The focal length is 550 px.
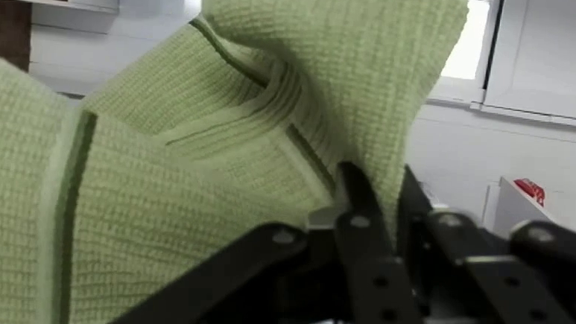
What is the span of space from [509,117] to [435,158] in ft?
0.80

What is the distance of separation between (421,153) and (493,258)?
161.2cm

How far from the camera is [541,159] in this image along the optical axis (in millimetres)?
1644

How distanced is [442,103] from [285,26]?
155.5 centimetres

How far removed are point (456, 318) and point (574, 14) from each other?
1648mm

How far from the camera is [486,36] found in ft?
5.15

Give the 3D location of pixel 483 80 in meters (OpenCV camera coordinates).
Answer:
(0.570, -0.241, 1.600)

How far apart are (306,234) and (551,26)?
63.96 inches

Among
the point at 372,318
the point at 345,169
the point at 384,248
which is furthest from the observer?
the point at 345,169

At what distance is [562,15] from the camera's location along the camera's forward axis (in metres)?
1.51

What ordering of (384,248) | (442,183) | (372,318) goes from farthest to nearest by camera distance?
(442,183) → (384,248) → (372,318)

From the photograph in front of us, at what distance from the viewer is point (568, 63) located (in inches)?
60.54

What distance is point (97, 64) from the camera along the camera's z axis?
5.614 feet

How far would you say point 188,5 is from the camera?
64.56 inches

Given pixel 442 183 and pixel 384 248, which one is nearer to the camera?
pixel 384 248

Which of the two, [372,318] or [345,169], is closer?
[372,318]

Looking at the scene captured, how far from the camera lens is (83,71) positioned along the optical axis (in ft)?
5.65

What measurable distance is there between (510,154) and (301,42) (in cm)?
163.4

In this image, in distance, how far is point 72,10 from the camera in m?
1.69

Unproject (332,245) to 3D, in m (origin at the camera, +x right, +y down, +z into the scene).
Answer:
(0.010, 0.019, 0.127)

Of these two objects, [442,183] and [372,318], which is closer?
[372,318]

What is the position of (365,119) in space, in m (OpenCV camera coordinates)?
(0.021, -0.012, 0.150)

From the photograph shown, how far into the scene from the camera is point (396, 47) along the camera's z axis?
0.492ft
